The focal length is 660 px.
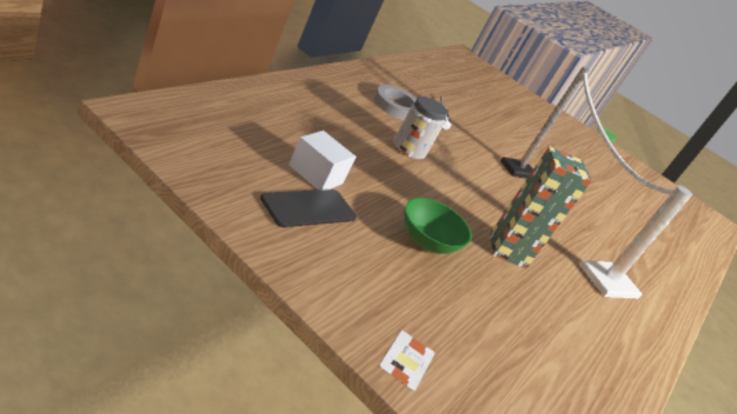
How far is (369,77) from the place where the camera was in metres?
1.600

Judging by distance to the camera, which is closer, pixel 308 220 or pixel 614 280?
pixel 308 220

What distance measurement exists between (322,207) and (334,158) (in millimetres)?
91

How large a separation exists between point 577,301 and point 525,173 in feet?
1.262

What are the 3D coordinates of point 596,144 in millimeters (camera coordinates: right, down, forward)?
(635, -177, 1887)

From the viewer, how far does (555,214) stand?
1143 millimetres

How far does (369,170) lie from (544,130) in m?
0.443

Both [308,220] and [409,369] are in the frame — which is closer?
[409,369]

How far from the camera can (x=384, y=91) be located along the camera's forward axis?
4.953 ft

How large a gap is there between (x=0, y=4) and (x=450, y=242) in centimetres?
183.7

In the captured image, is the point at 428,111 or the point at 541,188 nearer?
the point at 541,188

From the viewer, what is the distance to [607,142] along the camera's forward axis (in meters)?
1.318

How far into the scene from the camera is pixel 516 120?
1778mm

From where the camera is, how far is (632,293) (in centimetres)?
127.4

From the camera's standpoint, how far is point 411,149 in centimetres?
134.2

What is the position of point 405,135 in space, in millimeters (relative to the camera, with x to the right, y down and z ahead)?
(74, -144, 1337)

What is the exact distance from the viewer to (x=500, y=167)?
1.503 metres
